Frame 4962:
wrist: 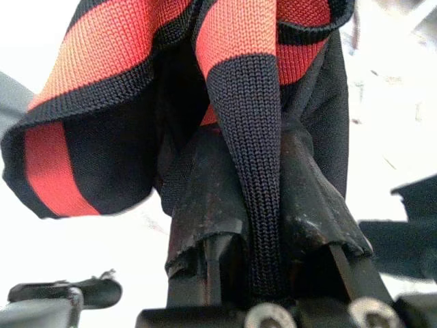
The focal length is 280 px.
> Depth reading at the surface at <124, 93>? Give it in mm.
~71 mm
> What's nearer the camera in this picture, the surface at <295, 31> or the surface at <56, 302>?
The surface at <295, 31>
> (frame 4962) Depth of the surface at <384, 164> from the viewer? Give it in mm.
~944 mm
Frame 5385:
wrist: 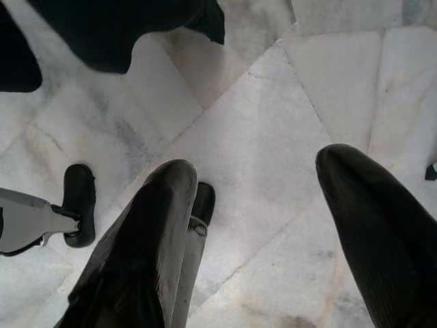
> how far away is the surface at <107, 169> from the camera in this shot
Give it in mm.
~651 mm
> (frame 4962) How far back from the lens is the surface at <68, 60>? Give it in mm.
~69 mm
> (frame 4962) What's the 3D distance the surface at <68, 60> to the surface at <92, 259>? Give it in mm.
~682 mm
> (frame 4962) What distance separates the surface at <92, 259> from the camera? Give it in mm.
~645 mm
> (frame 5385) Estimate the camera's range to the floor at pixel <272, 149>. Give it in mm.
~636 mm
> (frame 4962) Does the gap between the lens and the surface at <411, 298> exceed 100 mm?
No
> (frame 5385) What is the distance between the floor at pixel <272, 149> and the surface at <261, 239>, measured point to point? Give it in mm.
~210 mm
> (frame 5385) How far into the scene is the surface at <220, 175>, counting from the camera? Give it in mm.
~643 mm
